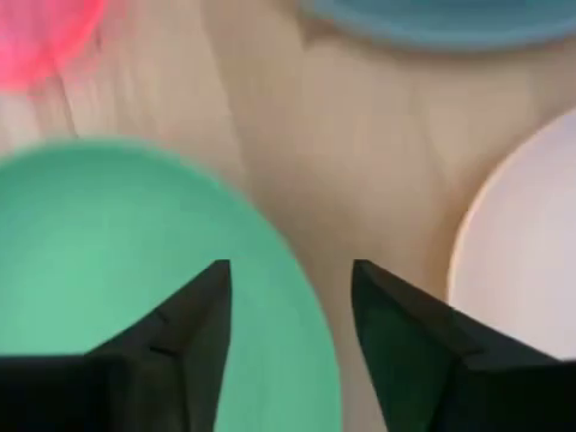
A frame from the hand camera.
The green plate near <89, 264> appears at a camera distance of 224 millimetres.
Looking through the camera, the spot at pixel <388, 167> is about 197 millimetres away.
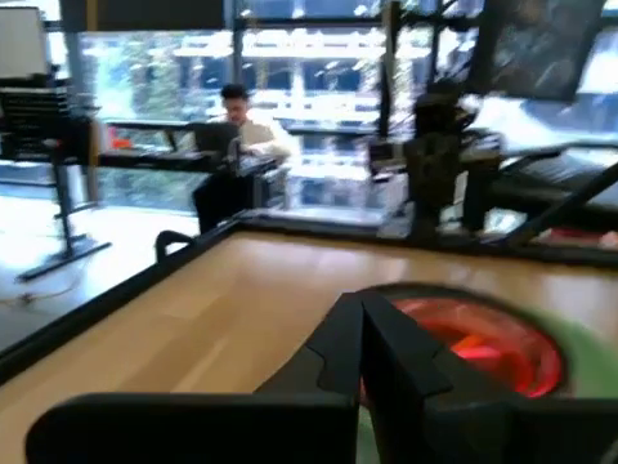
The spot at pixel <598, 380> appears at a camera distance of 337 millimetres.
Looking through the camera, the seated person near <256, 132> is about 2518 millimetres away.
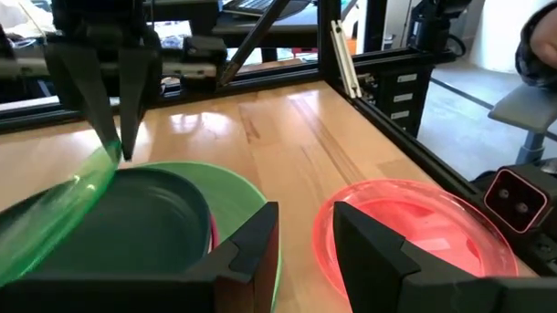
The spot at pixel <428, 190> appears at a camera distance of 295 millimetres.
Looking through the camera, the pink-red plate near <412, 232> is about 269 millimetres away.
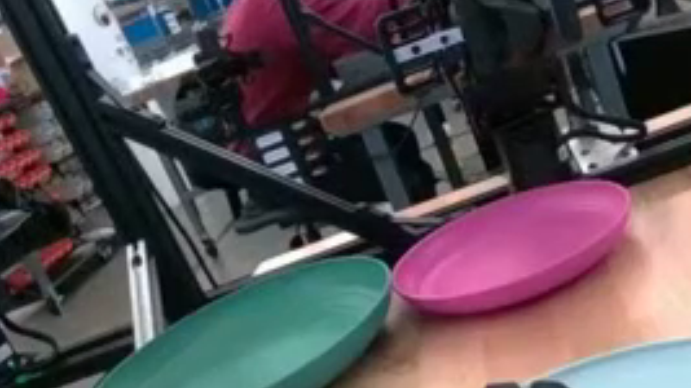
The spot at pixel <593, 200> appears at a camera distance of 664 millimetres.
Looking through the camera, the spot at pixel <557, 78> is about 703 millimetres away.
